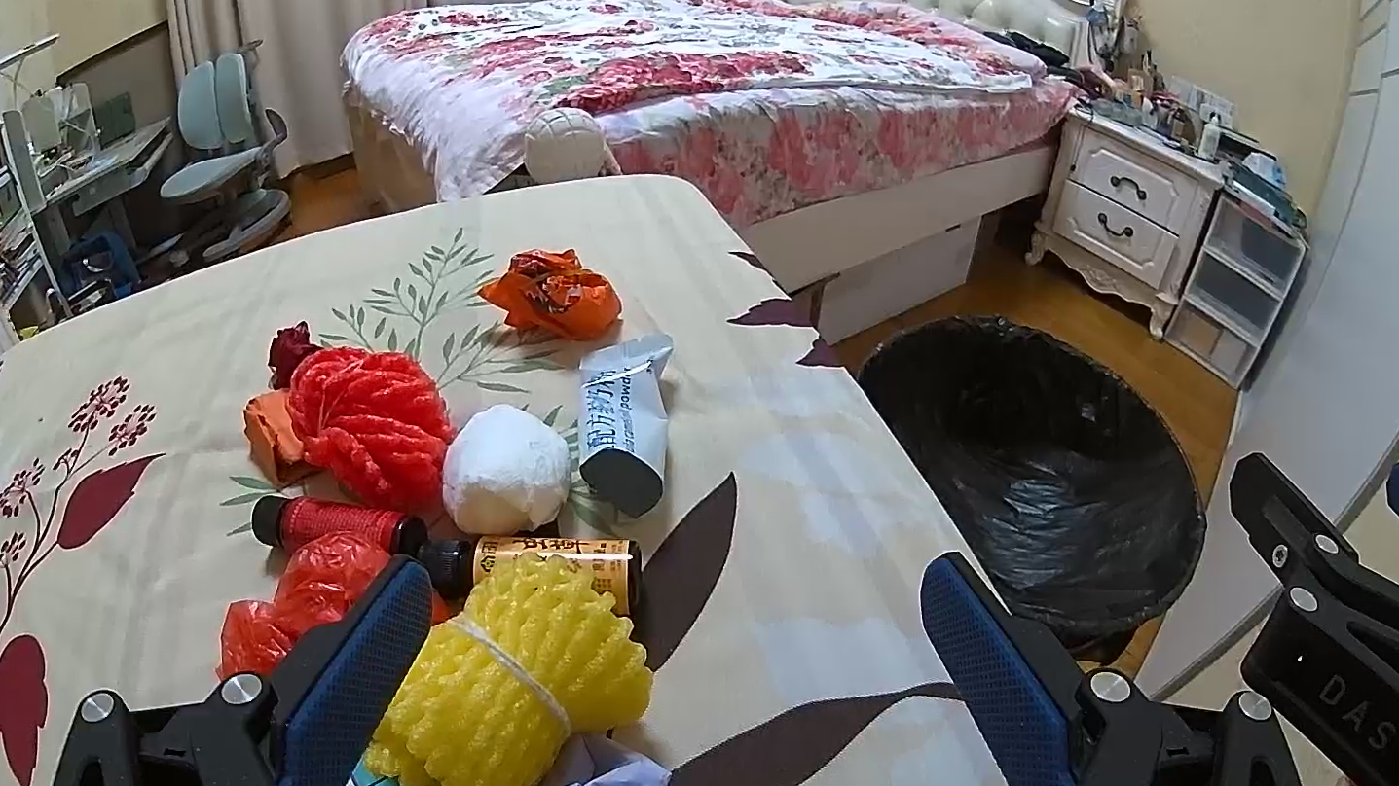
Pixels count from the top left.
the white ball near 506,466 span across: 4.1 centimetres
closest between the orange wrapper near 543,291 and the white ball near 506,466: the white ball
